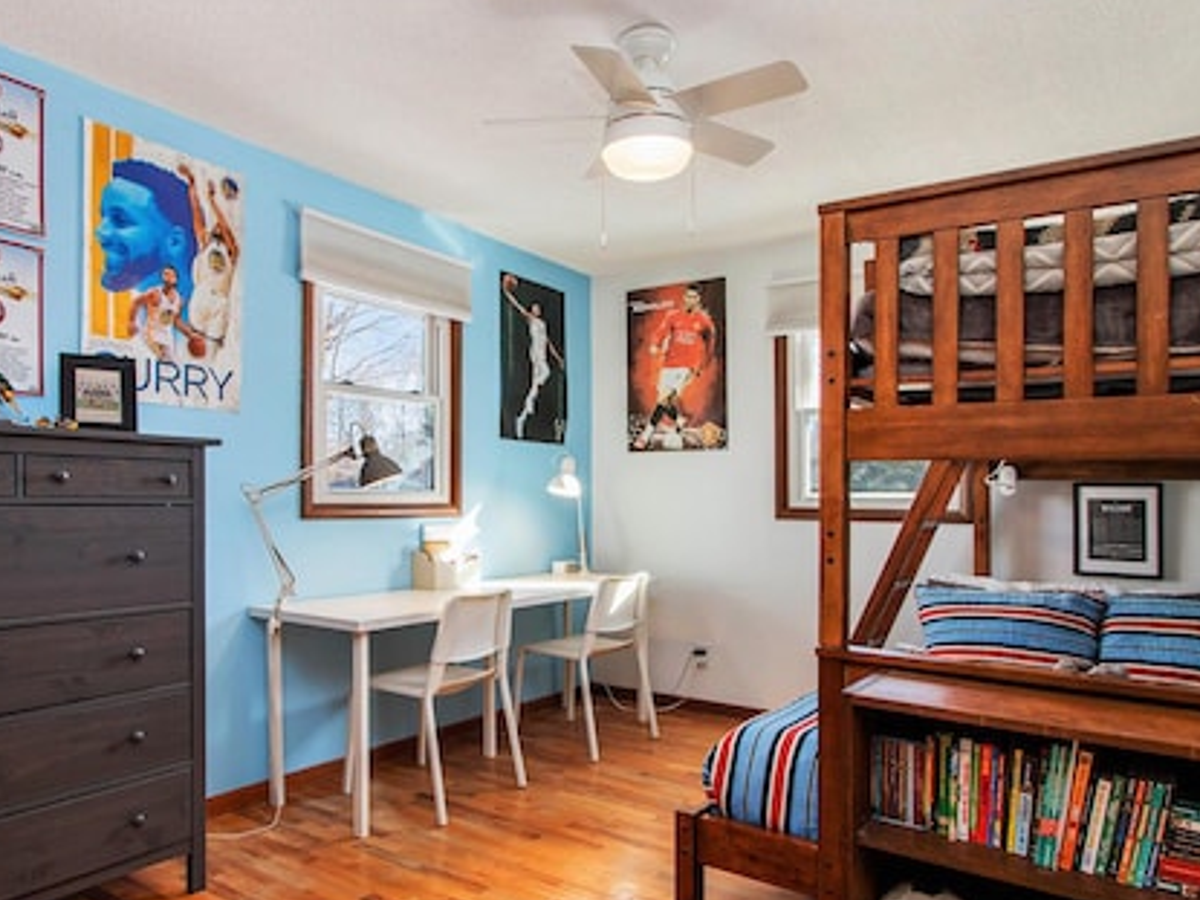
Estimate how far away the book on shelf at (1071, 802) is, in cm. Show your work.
Endpoints: (1085, 750), (1062, 870)
Physical span ≈ 23.1 cm
Span in the image = √((1085 − 1062)² + (870 − 750)²) = 122 px
Focal length ≈ 870 px
Distance from the camera = focal length × physical span / span in the image = 870 × 23.1 / 122 = 164.7 cm
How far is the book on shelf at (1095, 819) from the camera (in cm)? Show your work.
Endpoints: (1108, 777), (1089, 874)
Physical span ≈ 18.4 cm
Span in the image = √((1108 − 1089)² + (874 − 777)²) = 99 px
Distance from the camera = focal length × physical span / span in the image = 870 × 18.4 / 99 = 161.7 cm
